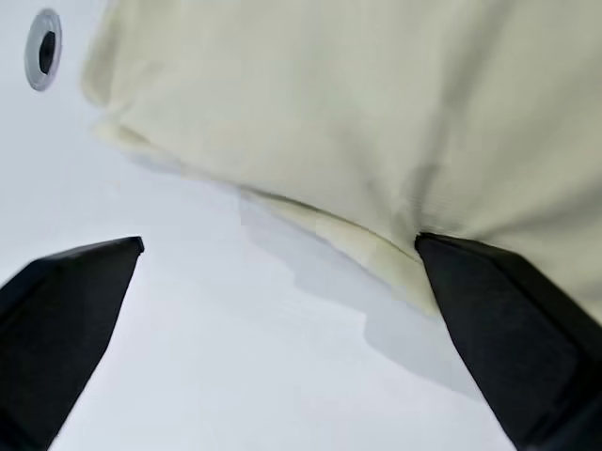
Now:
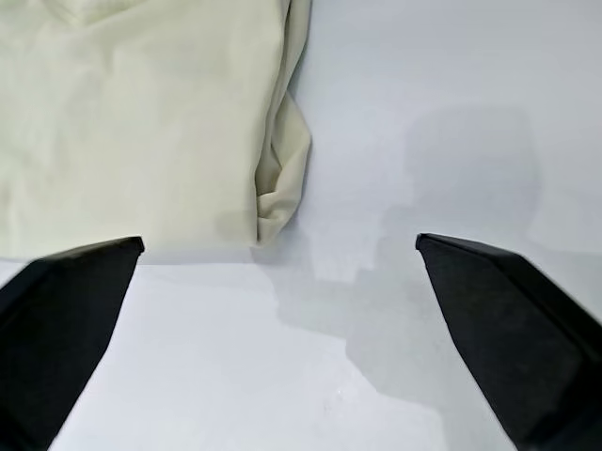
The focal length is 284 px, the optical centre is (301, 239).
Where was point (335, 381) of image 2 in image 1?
out of view
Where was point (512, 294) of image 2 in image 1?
on the gripper
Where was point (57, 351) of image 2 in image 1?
on the gripper
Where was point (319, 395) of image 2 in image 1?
out of view
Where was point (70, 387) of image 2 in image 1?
on the gripper
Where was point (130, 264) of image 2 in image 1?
on the gripper
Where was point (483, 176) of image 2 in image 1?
out of view
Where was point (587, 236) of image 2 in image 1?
out of view
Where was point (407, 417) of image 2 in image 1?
out of view
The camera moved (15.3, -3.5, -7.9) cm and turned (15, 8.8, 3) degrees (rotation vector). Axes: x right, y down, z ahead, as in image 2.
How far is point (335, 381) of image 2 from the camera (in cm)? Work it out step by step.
Same point in image 1: out of view, so can't triangulate
Depth by eye ≈ 14.9 cm
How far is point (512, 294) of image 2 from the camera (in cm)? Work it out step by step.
Same point in image 1: it moves with the camera, so can't triangulate
Depth by eye ≈ 6.0 cm
